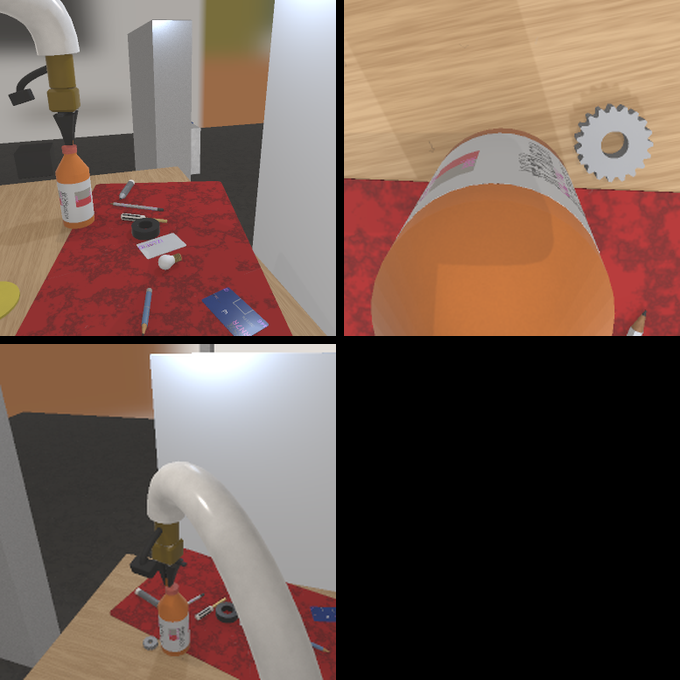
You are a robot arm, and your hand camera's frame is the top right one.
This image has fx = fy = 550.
Tell me the distance from the viewpoint to the spot at <649, 297>. Report lengths in mm. Just the number. 290
How far off is the bottle near <491, 300> from the gear near <628, 150>? Report lengths in mm. Just the number. 152
Of the bottle near <491, 300> and the gear near <628, 150>, which is a longer way from the camera? gear
